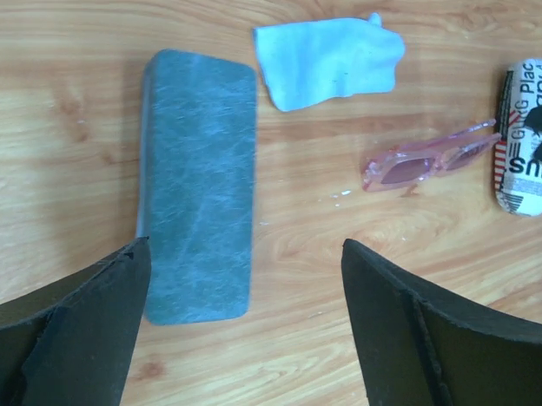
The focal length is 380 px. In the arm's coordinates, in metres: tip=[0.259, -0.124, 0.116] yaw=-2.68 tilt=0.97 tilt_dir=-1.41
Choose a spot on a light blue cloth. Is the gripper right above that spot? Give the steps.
Light blue cloth: at (327, 59)
Going straight down, the gripper lands at: (192, 232)
Error right in the picture ≈ 0.110 m
Error up in the picture ≈ 0.129 m
Picture right, in the arm's axes = (cos(yaw), sin(yaw)) = (cos(-2.68), sin(-2.68)) = (-0.895, -0.445)
Picture up, in the arm's axes = (-sin(yaw), cos(yaw)) = (0.445, -0.895)
Move = error right × picture right + error up × picture up = 0.110 × (-0.895, -0.445) + 0.129 × (0.445, -0.895) = (-0.041, -0.164) m
Target = tip + move = (0.259, -0.124) + (-0.041, -0.164) = (0.218, -0.288) m
Distance to move = √((-0.041)² + (-0.164)²) = 0.169 m
Lined up (within 0.02 m)? 0.169 ≥ 0.02, so no
